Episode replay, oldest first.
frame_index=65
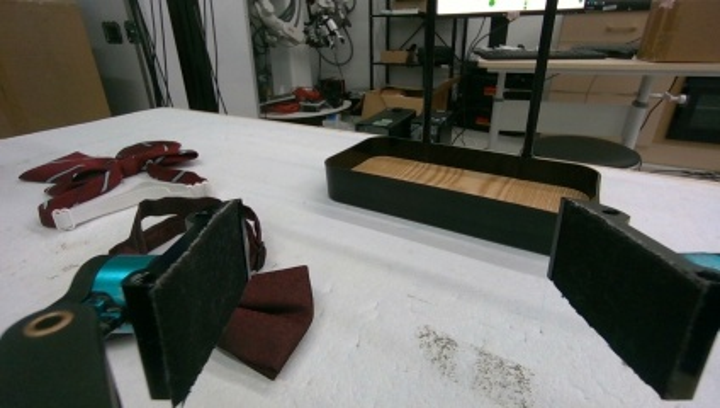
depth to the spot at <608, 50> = 1365 millimeters.
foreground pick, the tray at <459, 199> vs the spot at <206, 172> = The tray at <459, 199>.
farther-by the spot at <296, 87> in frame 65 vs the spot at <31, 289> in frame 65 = 2848 millimeters.
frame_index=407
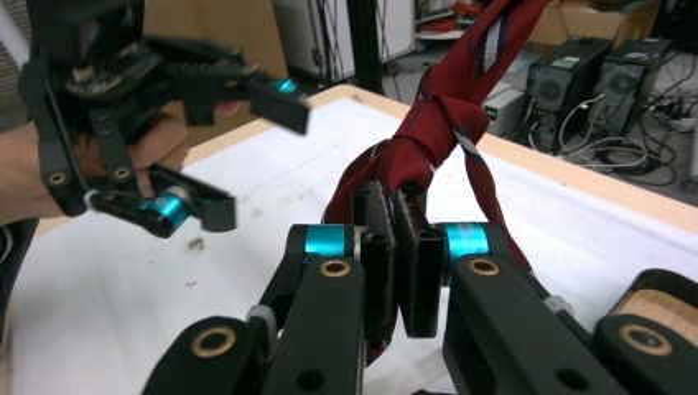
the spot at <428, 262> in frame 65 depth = 226 millimeters.
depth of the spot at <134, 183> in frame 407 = 156 millimeters.
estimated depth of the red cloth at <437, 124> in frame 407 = 133 millimeters.
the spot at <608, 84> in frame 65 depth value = 1872 millimeters.
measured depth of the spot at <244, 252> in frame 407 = 366 millimeters.
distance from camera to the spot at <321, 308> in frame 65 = 192 millimeters.
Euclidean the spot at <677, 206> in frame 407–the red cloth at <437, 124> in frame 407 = 379 millimeters.
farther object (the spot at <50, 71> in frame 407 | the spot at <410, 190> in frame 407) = The spot at <50, 71> in frame 407.
